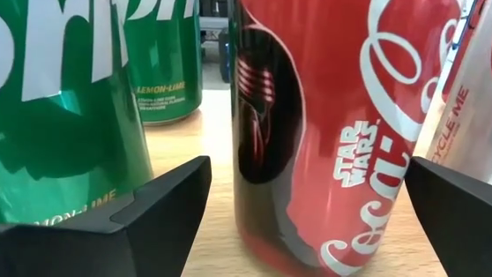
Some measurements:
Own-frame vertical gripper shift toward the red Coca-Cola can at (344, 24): up
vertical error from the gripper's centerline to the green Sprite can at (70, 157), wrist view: 0.016 meters up
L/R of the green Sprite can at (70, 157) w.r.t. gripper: left
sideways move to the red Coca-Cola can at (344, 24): 0.005 meters right
